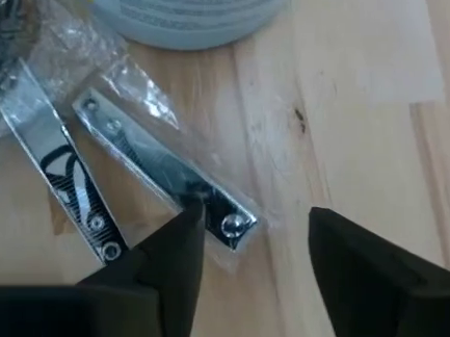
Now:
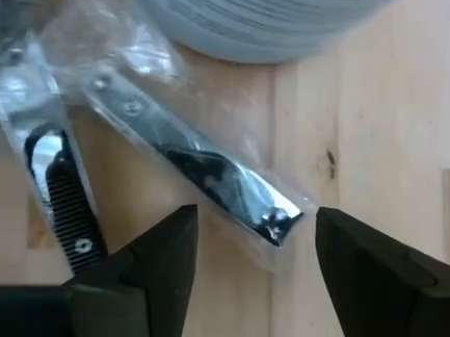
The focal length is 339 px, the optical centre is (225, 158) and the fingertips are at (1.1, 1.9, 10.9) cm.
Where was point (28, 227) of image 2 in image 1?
[51, 217]
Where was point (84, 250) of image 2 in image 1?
[98, 226]
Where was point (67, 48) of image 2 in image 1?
[49, 66]
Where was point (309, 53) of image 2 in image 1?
[258, 25]
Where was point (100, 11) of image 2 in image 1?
[69, 31]
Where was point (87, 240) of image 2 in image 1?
[99, 219]
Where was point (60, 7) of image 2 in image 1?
[38, 35]
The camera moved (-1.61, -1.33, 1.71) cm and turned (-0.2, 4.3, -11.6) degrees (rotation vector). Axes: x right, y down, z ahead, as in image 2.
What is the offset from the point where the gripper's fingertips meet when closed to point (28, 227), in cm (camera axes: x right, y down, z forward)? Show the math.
In image 1: (51, 217)
Lens distortion: small
Corrected for the turn = (51, 217) rotated by (0.2, -4.3, 11.6) degrees = (9, 178)
Disparity in y = 178 - 227 = -49 px
Pixels from centre = 178 - 158 = 20 px
Depth = (focal length · move down - pixels from centre · move ahead) / disparity = (339 · (-1.33) - 20 · 1.71) / (-49) = (-450.87 - 34.2) / (-49) = -485.07 / (-49) = 9.9 cm
Right of the camera = (x - centre x) · depth / focal length = (28 - 225) · 9.9 / 339 = -5.8 cm
Down from the camera = (y - centre y) · depth / focal length = (227 - 158) · 9.9 / 339 = 2.0 cm
From the fingertips = (right, down, depth) - fingertips = (-5.8, 2.0, 9.9) - (1.1, 1.9, 10.9) = (-6.9, 0.1, -1.0) cm
If I closed now, would that point be between the fingertips? no
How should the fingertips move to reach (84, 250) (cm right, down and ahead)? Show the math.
In image 1: (98, 226)
Lens distortion: small
Corrected for the turn = (98, 226) rotated by (0.2, -4.3, 11.6) degrees = (57, 197)
Disparity in y = 197 - 250 = -53 px
Pixels from centre = 197 - 158 = 39 px
Depth = (focal length · move down - pixels from centre · move ahead) / disparity = (339 · (-1.33) - 39 · 1.71) / (-53) = (-450.87 - 66.69) / (-53) = -517.56 / (-53) = 9.8 cm
Right of the camera = (x - centre x) · depth / focal length = (84 - 225) · 9.8 / 339 = -4.1 cm
Down from the camera = (y - centre y) · depth / focal length = (250 - 158) · 9.8 / 339 = 2.7 cm
From the fingertips = (right, down, depth) - fingertips = (-4.1, 2.7, 9.8) - (1.1, 1.9, 10.9) = (-5.2, 0.8, -1.1) cm
If I closed now, would that point be between the fingertips? no
